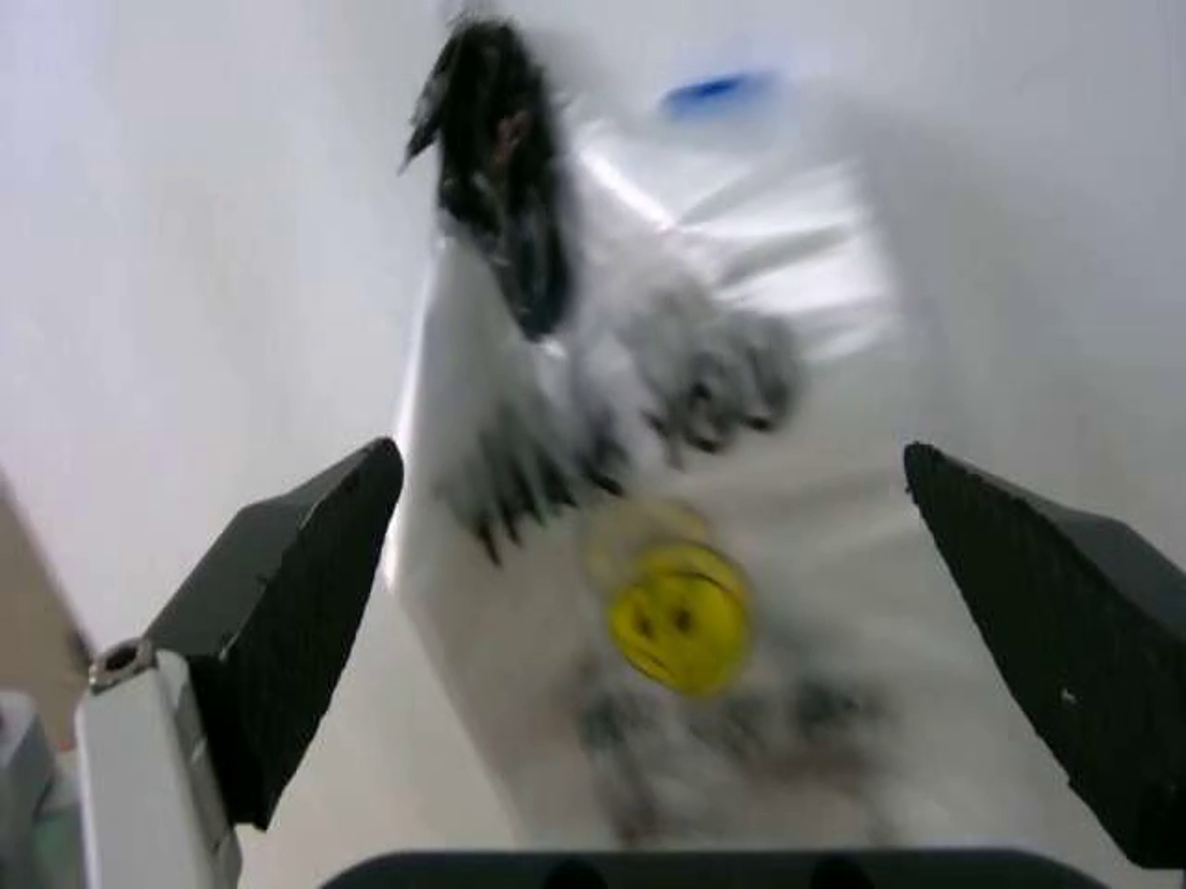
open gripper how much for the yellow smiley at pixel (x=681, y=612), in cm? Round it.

About 8 centimeters across.

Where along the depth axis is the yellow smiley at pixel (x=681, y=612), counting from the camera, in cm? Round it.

Maybe 35 centimeters.

